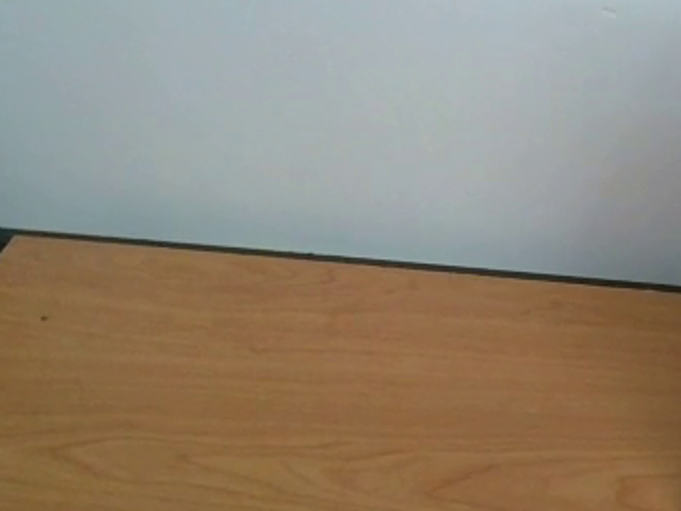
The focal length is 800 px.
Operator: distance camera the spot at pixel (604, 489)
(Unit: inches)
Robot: 16.8
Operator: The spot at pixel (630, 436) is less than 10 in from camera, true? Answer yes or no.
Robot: no
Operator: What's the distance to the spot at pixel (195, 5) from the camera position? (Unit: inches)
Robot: 20.9
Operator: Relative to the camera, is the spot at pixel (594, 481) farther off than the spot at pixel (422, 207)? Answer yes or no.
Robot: no
